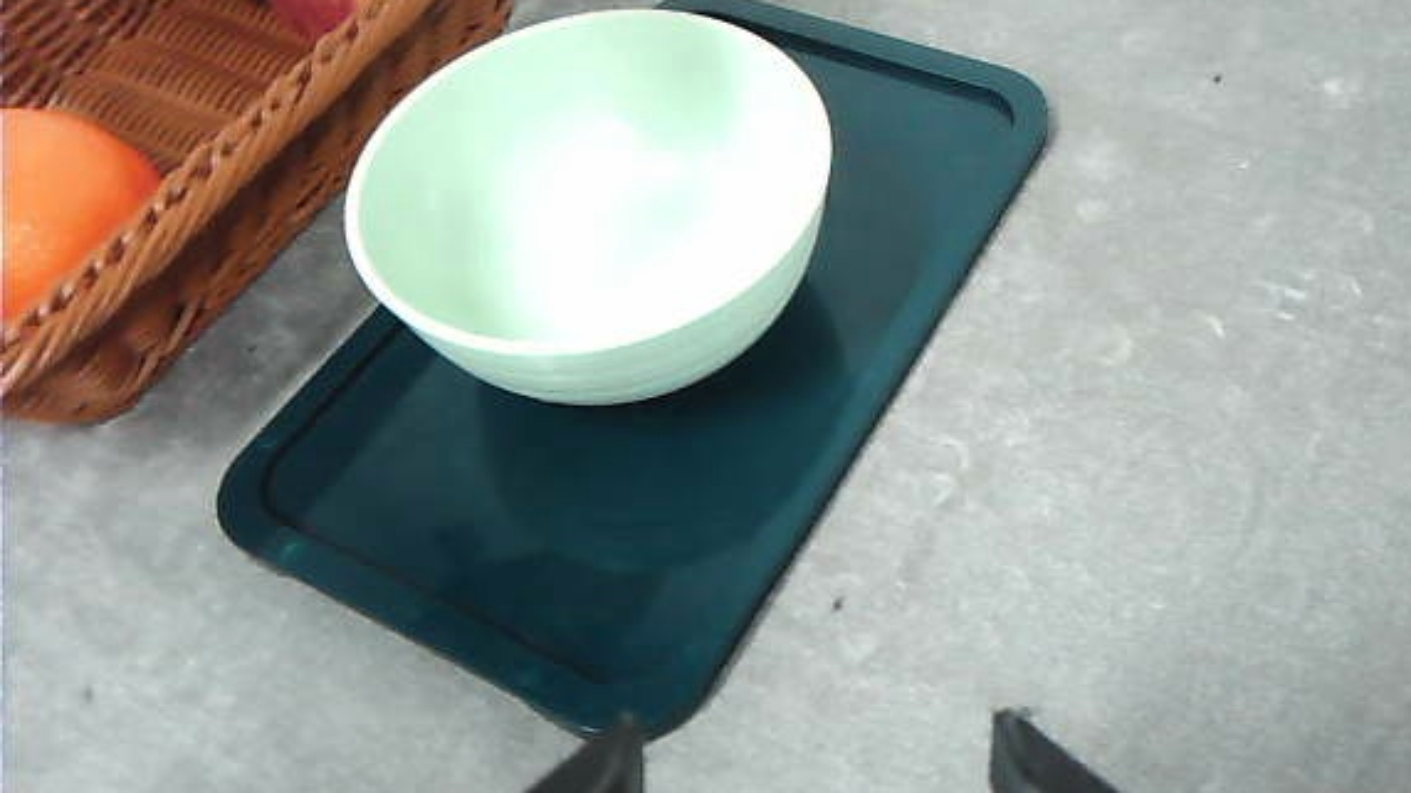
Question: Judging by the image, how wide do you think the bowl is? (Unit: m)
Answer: 0.123 m.

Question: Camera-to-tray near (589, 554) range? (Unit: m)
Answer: 0.311 m.

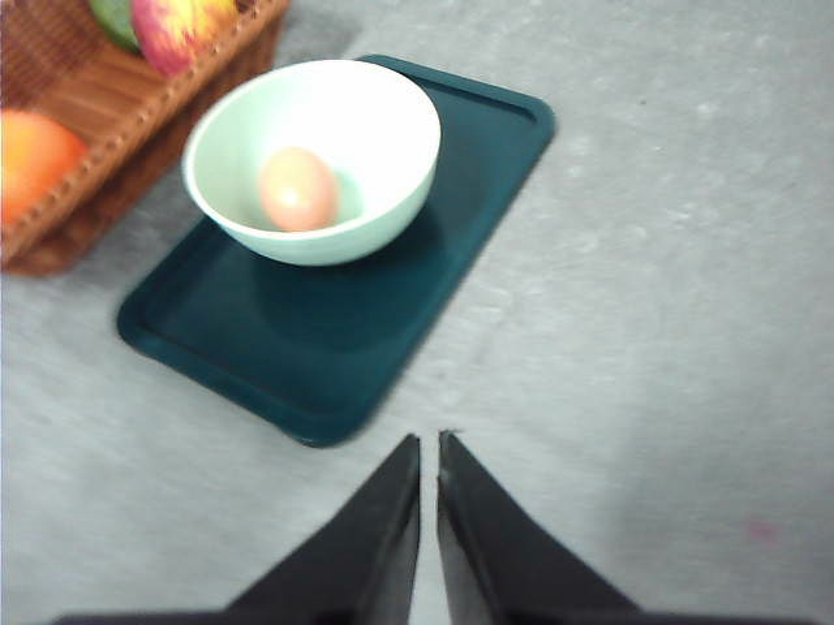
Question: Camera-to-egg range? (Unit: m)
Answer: 0.315 m.

